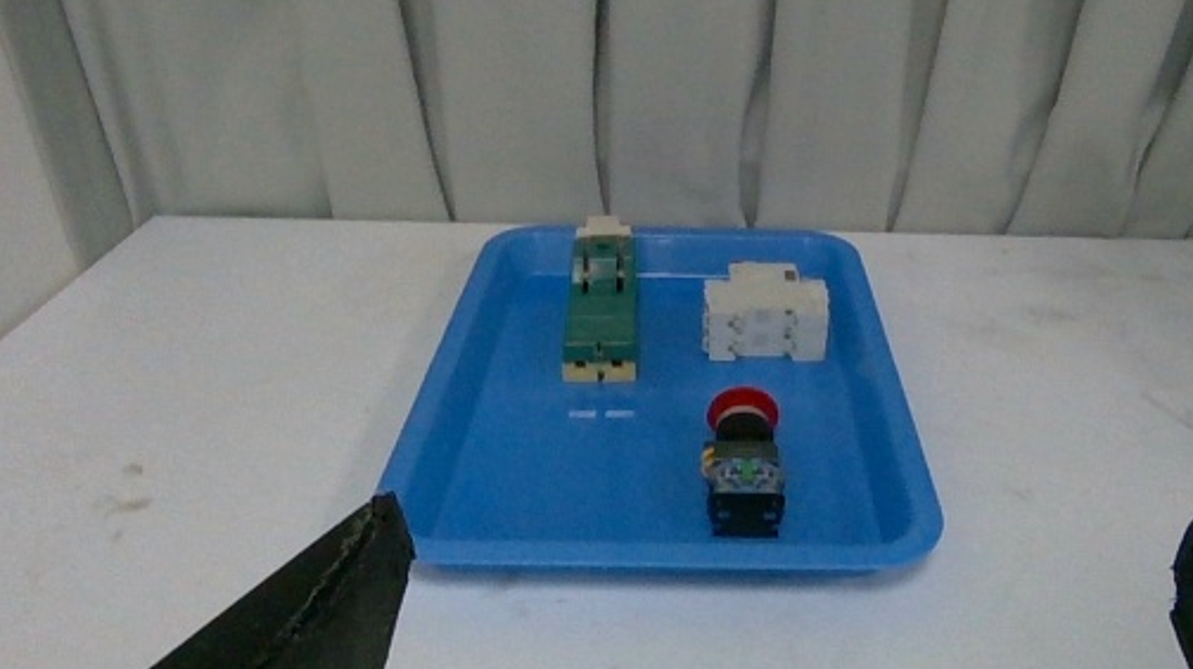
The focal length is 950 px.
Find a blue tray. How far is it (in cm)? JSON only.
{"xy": [520, 468], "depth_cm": 50.8}
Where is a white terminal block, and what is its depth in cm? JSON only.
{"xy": [764, 309], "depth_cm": 58.1}
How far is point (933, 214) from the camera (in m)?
0.748
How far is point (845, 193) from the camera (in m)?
0.730
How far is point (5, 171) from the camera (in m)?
0.619
